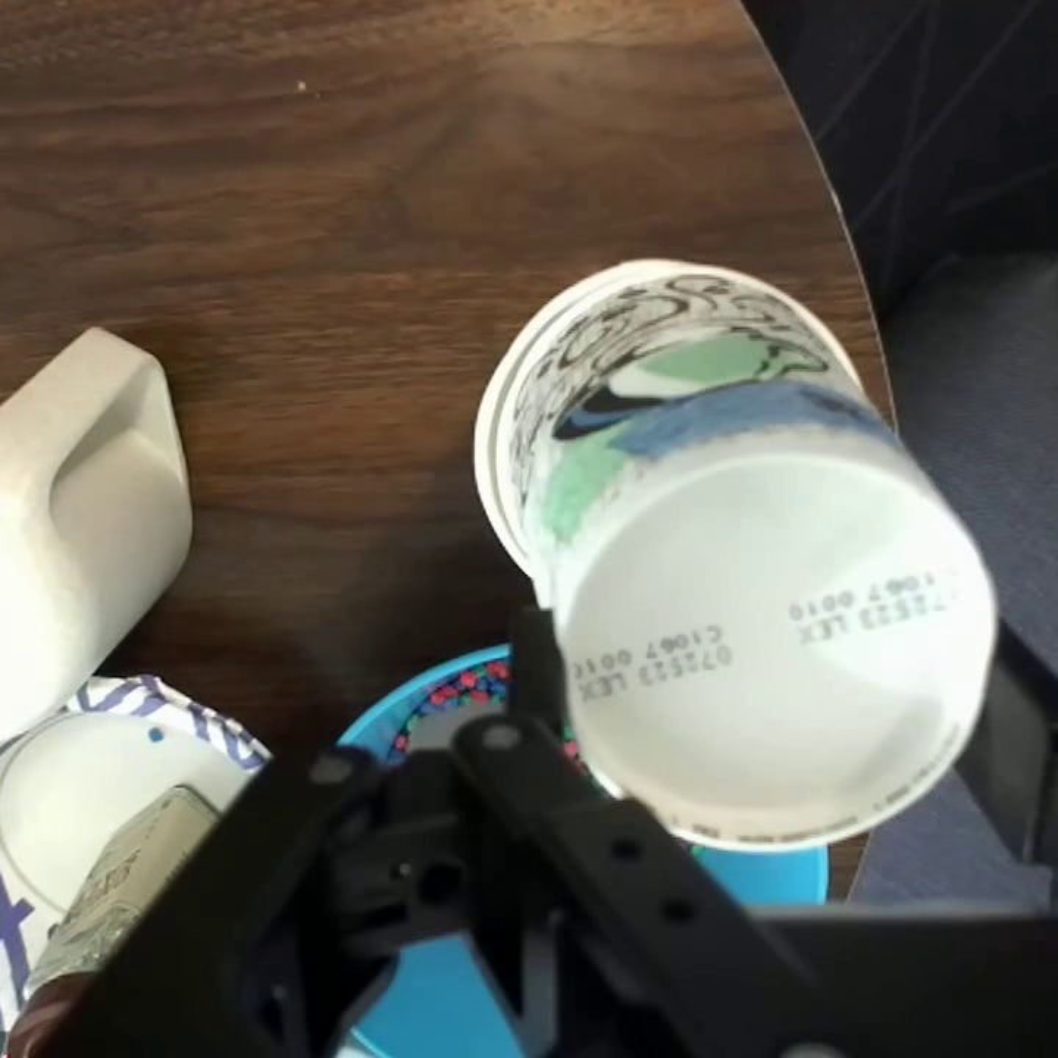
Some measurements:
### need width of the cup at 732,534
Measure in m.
My estimate is 0.055 metres.

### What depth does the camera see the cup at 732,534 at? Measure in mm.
Depth: 151 millimetres.

